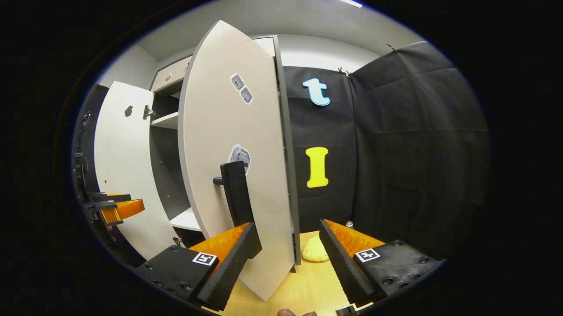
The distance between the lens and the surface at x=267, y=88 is 286 mm.
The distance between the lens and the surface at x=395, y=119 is 628 mm.
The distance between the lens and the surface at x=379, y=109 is 740 mm.
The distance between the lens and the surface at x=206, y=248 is 80 mm.
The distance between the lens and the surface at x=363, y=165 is 978 mm.
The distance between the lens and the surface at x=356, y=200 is 1054 mm.
